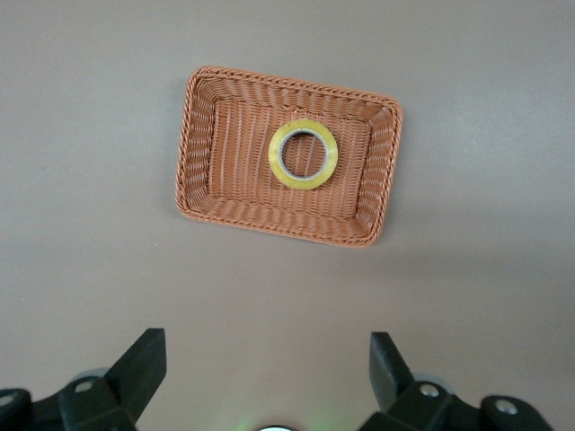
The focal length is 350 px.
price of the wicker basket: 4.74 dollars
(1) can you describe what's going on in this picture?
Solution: a brown woven basket sits on a plain grey surface with a yellow ring that looks like a roll of tape inside it. two black gripper fingers reach in from the bottom corners, spread apart with nothing between them.
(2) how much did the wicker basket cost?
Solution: 4.74 dollars
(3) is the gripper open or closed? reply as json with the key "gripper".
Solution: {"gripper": "open"}
(4) How far is the surface at (534, 170) from me, looking through this camera? Reply in plain English.
Solution: About 0.607 m.
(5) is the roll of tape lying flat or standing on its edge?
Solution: it's lying flat.
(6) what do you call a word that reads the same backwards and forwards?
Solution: a palindrome
